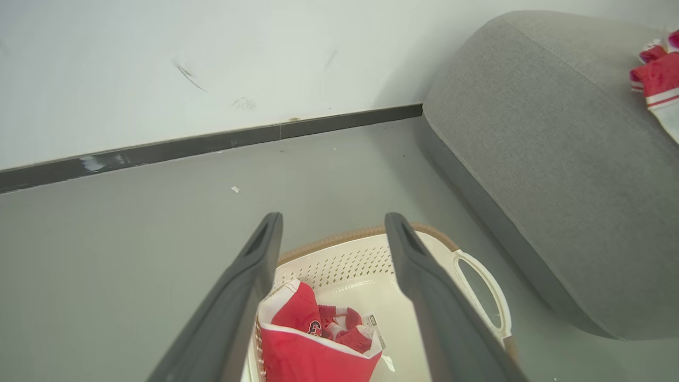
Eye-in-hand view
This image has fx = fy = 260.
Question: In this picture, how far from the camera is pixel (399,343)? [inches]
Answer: 14.9 inches

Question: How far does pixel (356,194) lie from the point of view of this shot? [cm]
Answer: 53.2 centimeters

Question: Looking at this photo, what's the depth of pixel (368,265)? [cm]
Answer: 39.8 centimeters

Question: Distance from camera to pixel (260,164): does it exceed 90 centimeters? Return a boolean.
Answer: false

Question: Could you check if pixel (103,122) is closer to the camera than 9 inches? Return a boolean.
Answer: false

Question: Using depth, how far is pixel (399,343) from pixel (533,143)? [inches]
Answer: 14.2 inches

